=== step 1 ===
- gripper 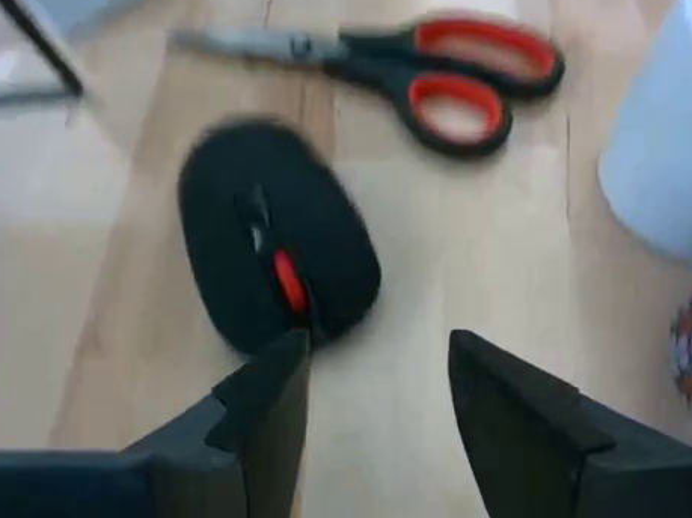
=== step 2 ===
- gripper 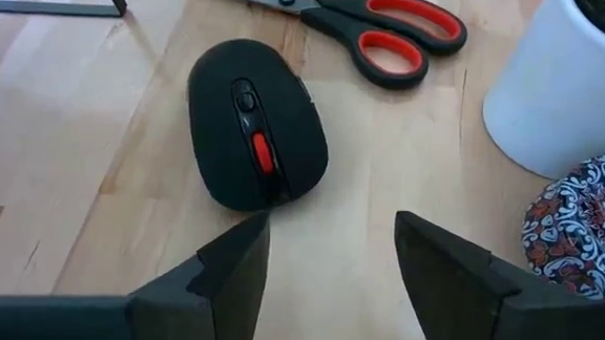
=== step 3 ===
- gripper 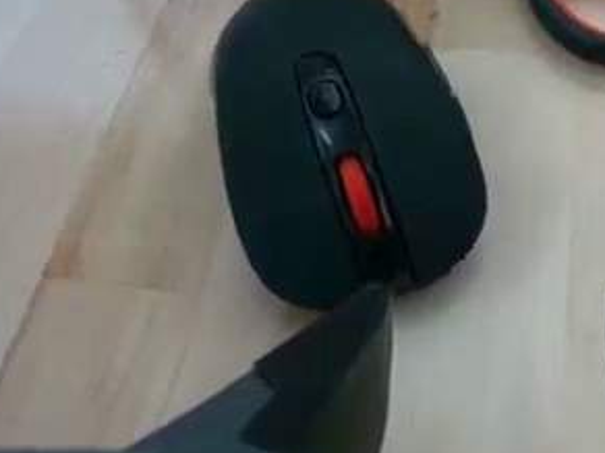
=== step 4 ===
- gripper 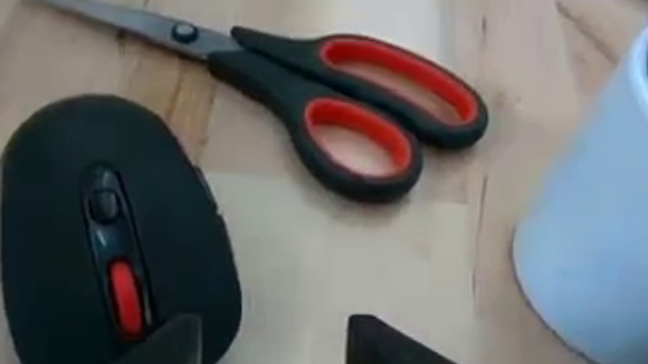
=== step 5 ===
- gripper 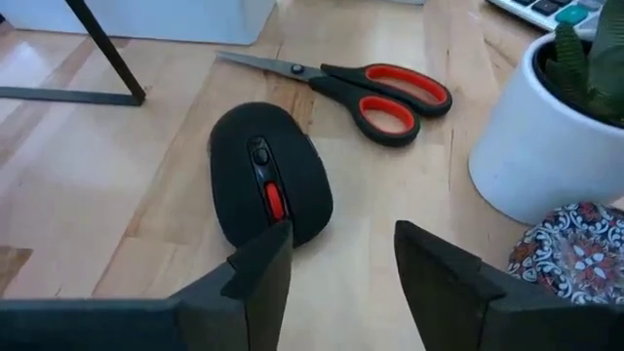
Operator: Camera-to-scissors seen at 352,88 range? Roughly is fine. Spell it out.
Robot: Two hundred thirty-five millimetres.
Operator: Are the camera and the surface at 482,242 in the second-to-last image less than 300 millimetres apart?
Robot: Yes.
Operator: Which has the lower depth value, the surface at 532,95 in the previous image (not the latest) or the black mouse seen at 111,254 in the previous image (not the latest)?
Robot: The black mouse seen at 111,254 in the previous image (not the latest).
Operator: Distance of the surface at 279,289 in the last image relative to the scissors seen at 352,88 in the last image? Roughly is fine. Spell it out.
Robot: One hundred eighty-three millimetres.
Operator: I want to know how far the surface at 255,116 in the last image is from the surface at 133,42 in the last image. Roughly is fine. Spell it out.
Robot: Two hundred one millimetres.
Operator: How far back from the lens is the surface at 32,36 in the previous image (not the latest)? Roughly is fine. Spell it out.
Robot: Two hundred fifty-two millimetres.
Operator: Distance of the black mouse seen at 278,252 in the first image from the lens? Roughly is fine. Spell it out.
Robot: One hundred fifty-seven millimetres.
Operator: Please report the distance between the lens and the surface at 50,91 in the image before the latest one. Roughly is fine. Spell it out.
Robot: Two hundred thirty-three millimetres.
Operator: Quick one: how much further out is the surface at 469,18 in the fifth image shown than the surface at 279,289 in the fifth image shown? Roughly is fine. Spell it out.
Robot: Two hundred nineteen millimetres.
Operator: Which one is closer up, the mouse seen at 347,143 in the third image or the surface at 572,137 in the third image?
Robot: The mouse seen at 347,143 in the third image.
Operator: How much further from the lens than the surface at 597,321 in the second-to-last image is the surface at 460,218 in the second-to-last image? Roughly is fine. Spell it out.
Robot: Thirty-nine millimetres.
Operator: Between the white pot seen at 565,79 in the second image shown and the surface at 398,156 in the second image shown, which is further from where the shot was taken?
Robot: The surface at 398,156 in the second image shown.
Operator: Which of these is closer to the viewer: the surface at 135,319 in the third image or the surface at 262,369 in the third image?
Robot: The surface at 262,369 in the third image.
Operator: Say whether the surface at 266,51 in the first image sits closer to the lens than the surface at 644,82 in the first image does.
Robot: No.
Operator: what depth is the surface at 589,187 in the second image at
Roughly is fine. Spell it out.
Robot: One hundred twenty-four millimetres.
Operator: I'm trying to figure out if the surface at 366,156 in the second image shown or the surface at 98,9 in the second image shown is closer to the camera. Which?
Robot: The surface at 366,156 in the second image shown.
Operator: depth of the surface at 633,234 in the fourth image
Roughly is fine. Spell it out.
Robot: One hundred sixty-seven millimetres.
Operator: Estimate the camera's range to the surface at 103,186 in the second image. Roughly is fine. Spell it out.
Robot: One hundred seventy-nine millimetres.
